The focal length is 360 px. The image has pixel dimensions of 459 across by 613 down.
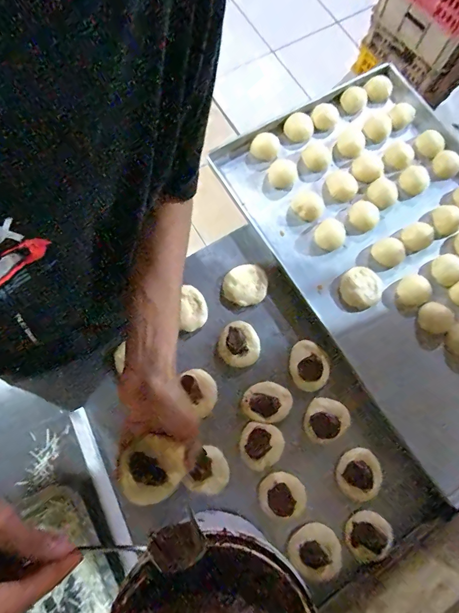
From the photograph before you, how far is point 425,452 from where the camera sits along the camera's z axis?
1.844 feet

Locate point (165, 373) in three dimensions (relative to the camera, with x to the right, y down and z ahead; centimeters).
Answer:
(-6.4, 6.7, 36.1)

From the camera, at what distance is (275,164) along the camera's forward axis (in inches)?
27.17

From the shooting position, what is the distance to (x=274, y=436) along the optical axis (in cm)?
56.0

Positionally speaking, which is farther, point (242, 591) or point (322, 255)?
point (322, 255)

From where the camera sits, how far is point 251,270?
0.633m

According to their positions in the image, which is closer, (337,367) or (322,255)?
(337,367)

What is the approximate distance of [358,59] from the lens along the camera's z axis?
1.799 metres

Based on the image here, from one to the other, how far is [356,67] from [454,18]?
21.26 inches

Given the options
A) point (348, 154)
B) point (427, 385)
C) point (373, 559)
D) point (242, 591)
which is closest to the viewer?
point (242, 591)

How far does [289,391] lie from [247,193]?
0.368 meters

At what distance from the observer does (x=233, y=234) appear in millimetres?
657

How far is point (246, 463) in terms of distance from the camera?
1.808ft

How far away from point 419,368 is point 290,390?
0.758ft

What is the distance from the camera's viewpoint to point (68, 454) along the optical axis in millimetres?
546

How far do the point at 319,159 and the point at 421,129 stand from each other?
0.266 metres

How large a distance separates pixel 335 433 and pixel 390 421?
9.1 centimetres

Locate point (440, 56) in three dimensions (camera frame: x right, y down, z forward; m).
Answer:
(0.858, -1.015, 1.457)

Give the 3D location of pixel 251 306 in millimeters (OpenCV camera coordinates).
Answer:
(38, 0, 618)

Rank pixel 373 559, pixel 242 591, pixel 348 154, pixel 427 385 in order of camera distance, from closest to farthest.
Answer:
pixel 242 591 → pixel 373 559 → pixel 427 385 → pixel 348 154

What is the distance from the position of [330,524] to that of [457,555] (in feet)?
0.541

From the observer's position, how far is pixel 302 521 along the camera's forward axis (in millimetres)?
538

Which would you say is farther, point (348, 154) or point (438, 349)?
point (348, 154)
